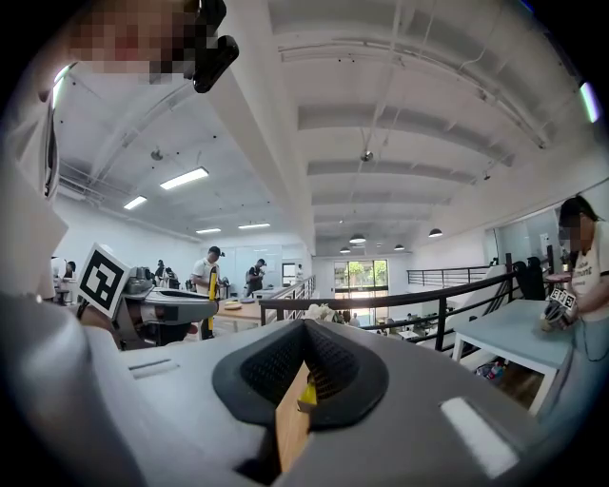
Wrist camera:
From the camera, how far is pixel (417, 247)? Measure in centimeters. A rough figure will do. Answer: 566 cm
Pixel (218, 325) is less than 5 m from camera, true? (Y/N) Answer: Y
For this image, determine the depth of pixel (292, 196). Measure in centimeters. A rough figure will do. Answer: 192 cm
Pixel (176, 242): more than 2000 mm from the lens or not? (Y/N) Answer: Y
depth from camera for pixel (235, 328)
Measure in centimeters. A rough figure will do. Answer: 237 cm
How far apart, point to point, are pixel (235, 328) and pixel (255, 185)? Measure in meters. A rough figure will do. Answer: 3.66 m
